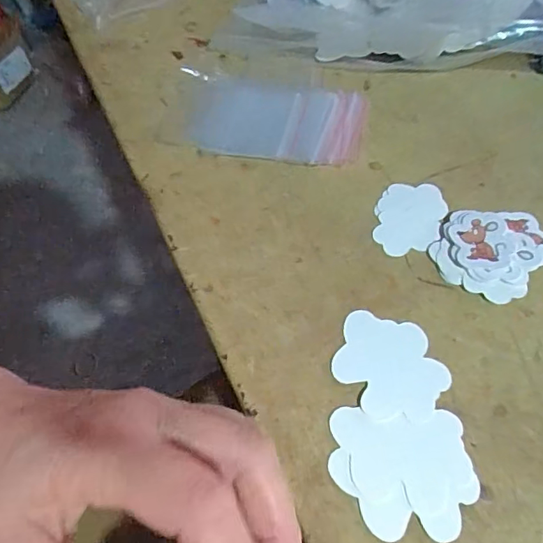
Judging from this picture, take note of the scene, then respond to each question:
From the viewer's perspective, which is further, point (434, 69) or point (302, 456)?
point (434, 69)

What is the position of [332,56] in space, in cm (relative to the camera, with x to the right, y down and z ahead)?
(5.0, -17.5, 41.2)

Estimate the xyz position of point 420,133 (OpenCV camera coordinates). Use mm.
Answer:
(107, -99, 362)

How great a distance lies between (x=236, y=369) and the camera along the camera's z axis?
267mm

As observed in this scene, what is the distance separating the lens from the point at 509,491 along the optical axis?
8.88 inches

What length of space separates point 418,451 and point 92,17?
455 millimetres

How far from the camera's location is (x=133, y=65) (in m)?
0.425

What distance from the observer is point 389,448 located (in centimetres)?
23.7

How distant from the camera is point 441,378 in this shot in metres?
0.255

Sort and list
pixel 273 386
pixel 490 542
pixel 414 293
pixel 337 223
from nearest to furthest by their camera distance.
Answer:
pixel 490 542
pixel 273 386
pixel 414 293
pixel 337 223

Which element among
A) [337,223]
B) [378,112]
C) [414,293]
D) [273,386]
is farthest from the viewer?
[378,112]

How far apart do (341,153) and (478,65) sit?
147mm

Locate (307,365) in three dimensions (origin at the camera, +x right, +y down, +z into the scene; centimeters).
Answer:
(1.9, 5.0, 26.6)

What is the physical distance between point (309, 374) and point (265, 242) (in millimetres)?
90

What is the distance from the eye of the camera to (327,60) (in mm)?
411

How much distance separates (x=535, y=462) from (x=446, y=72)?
11.48 inches

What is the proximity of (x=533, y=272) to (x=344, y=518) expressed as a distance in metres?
0.169

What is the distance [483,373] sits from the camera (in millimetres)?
257

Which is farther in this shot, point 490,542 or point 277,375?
point 277,375

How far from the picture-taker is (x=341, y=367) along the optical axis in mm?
261

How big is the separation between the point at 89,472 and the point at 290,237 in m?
0.188

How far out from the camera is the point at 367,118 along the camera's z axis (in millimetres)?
368

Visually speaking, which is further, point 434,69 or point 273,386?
point 434,69
